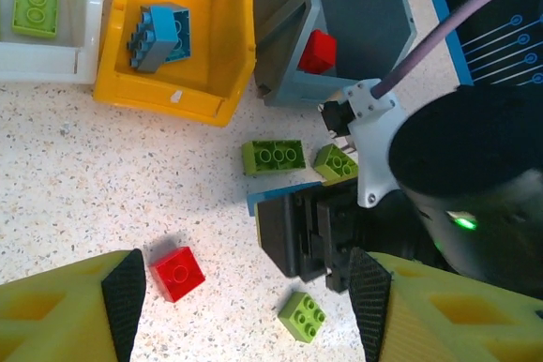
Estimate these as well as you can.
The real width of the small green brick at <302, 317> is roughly 4 cm.
